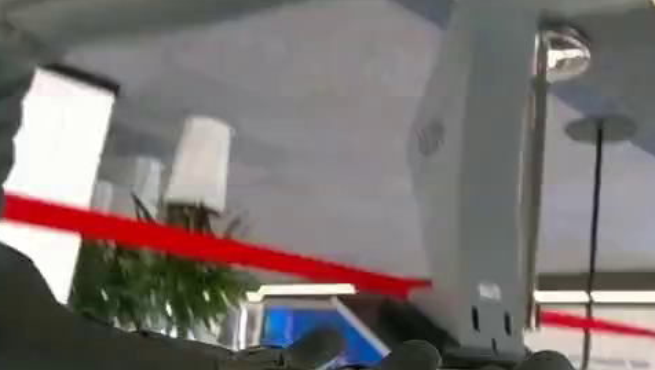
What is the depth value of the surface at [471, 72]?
136.6 centimeters or so.
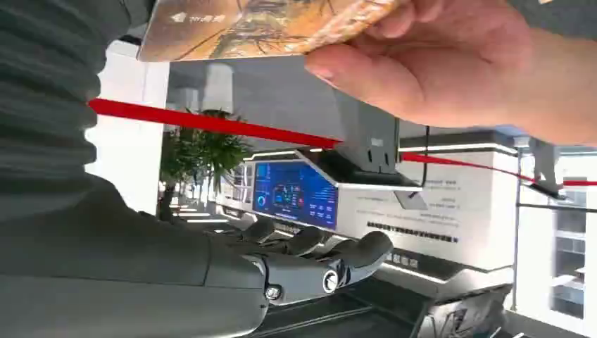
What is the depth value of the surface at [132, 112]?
95.5 centimeters or so.
